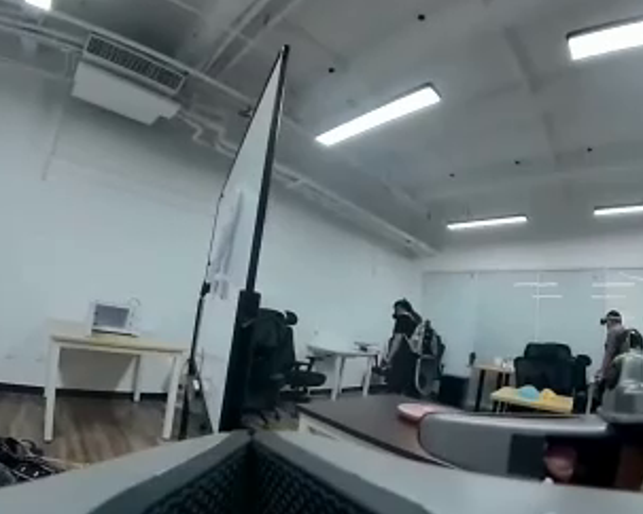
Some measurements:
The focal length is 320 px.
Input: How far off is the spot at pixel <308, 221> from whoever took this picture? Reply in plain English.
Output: The distance between the lens and the spot at pixel <308, 221> is 4.662 metres.
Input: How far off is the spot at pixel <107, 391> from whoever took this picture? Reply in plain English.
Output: The distance between the lens and the spot at pixel <107, 391> is 2.551 metres.
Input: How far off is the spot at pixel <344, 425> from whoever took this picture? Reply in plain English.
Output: The distance between the lens and the spot at pixel <344, 425> is 1.179 metres.
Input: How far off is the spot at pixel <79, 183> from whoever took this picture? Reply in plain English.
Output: The distance between the lens and the spot at pixel <79, 183> is 2.493 metres.
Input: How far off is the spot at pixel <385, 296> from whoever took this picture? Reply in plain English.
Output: The distance between the lens and the spot at pixel <385, 296> is 6.025 metres.
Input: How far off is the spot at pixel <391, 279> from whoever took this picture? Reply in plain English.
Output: The distance between the lens and the spot at pixel <391, 279> is 6.201 metres.
